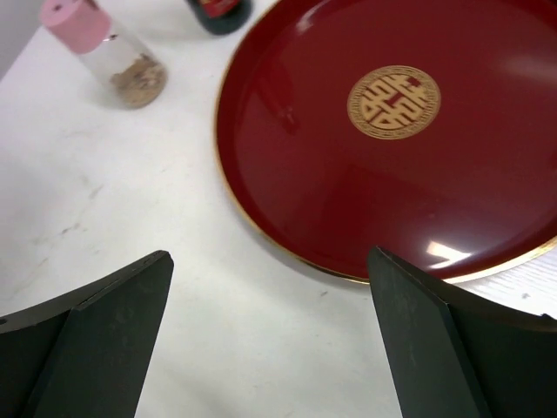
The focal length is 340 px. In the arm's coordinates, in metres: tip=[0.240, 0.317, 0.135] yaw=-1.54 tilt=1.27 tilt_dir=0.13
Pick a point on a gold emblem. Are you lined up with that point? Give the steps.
Gold emblem: pixel (395, 100)
Going straight down, the gripper lands at: (322, 294)
Error right in the picture ~ 0.071 m
Error up in the picture ~ 0.149 m
Picture right, in the arm's axes = (cos(yaw), sin(yaw)) = (cos(-1.54), sin(-1.54)) = (0.031, -1.000)
Picture up, in the arm's axes = (-sin(yaw), cos(yaw)) = (1.000, 0.031)
Move = error right * picture right + error up * picture up = 0.071 * (0.031, -1.000) + 0.149 * (1.000, 0.031) = (0.151, -0.066) m
Target = tip + move = (0.240, 0.317) + (0.151, -0.066) = (0.391, 0.251) m
Distance to move = sqrt(0.151**2 + (-0.066)**2) = 0.165 m
Lined up (within 0.02 m)? 0.165 >= 0.02, so no
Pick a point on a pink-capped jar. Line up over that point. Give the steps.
Pink-capped jar: pixel (110, 51)
Going straight down, the gripper lands at: (322, 294)
Error right in the picture ~ -0.172 m
Error up in the picture ~ 0.220 m
Picture right, in the arm's axes = (cos(yaw), sin(yaw)) = (cos(-1.54), sin(-1.54)) = (0.031, -1.000)
Picture up, in the arm's axes = (-sin(yaw), cos(yaw)) = (1.000, 0.031)
Move = error right * picture right + error up * picture up = -0.172 * (0.031, -1.000) + 0.220 * (1.000, 0.031) = (0.215, 0.179) m
Target = tip + move = (0.240, 0.317) + (0.215, 0.179) = (0.455, 0.496) m
Distance to move = sqrt(0.215**2 + 0.179**2) = 0.280 m
Already lined up (within 0.02 m)? 0.280 >= 0.02, so no
